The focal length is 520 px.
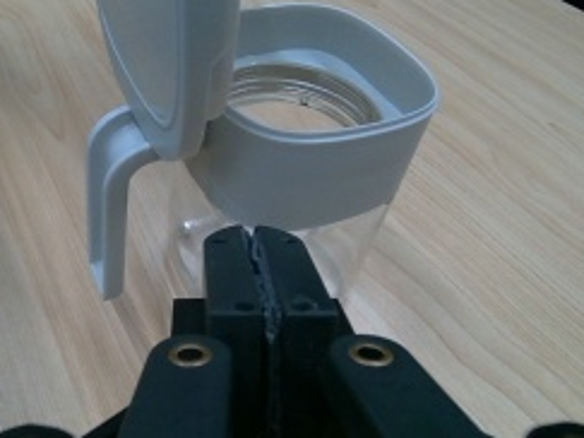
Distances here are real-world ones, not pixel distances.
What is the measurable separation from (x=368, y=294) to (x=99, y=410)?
5.03 inches

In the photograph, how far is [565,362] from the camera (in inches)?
9.52

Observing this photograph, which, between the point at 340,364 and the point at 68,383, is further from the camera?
the point at 68,383

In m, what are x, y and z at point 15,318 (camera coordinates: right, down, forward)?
(-0.114, 0.041, 0.199)

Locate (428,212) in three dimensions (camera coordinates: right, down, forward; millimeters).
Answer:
(71, -3, 292)

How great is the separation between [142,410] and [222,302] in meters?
0.027

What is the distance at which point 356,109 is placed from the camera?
0.197m

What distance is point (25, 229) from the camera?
231 millimetres

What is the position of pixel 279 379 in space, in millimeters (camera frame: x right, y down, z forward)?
(-2, 24, 79)

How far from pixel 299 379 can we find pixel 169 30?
63mm

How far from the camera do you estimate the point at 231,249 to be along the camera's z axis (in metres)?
0.106

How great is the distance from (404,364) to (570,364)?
203 mm

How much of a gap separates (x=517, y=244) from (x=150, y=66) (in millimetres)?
230

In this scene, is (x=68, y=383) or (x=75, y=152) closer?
(x=68, y=383)

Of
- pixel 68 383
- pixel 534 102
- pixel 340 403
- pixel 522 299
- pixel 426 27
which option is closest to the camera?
pixel 340 403

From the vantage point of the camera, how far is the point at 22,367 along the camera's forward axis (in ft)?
0.612

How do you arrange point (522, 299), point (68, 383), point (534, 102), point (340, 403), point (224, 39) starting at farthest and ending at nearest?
point (534, 102)
point (522, 299)
point (68, 383)
point (224, 39)
point (340, 403)

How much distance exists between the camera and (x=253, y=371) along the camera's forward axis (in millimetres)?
80

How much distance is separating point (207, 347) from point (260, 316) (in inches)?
0.44

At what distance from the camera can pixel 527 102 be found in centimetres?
39.1

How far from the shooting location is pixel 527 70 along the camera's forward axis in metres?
0.425

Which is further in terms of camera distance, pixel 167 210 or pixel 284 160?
pixel 167 210

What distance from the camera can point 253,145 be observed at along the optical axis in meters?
0.145
